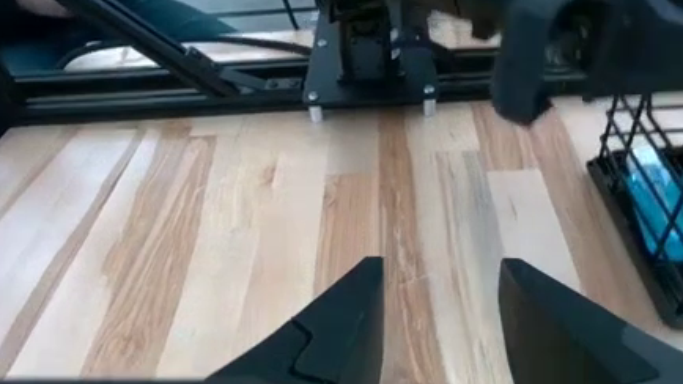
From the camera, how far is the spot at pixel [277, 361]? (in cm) 6.4 centimetres
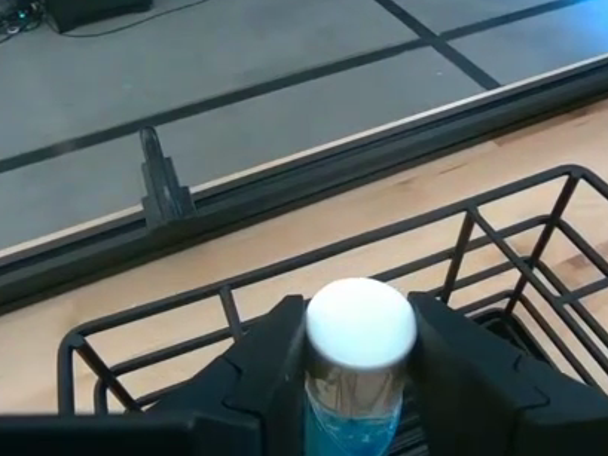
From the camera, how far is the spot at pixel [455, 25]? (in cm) 221.0 centimetres
